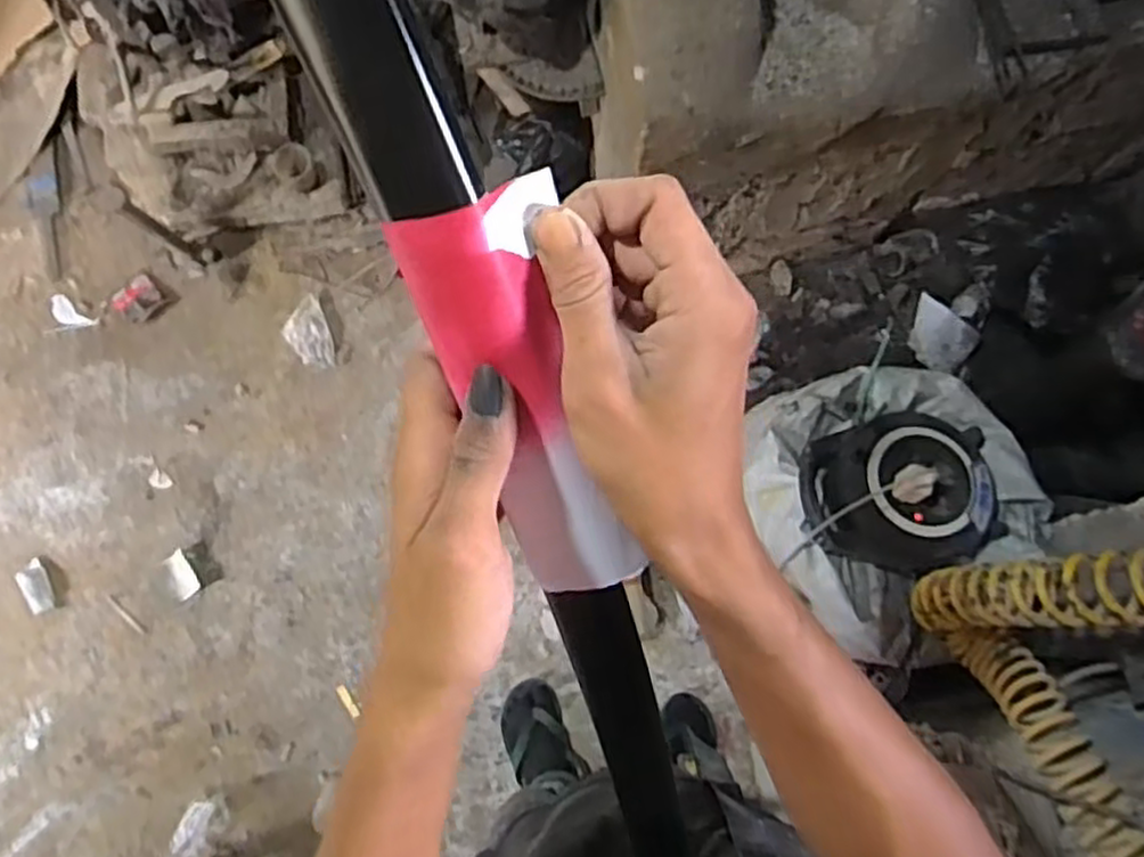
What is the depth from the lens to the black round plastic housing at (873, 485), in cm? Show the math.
Edge pixels: (800, 495), (998, 495)
Physical size across the line of sight ~ 25.1 cm
Apparent size = 998 - 800 = 198 px
Focal length ~ 830 px
Distance from the camera = focal length * physical size / apparent size = 830 * 25.1 / 198 = 105.2 cm
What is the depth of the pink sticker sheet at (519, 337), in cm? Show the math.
Edge pixels: (467, 205), (601, 587)
Physical size across the line of sight ~ 14.7 cm
Apparent size = sqrt((601 - 467)**2 + (587 - 205)**2) = 405 px
Distance from the camera = focal length * physical size / apparent size = 830 * 14.7 / 405 = 30.1 cm
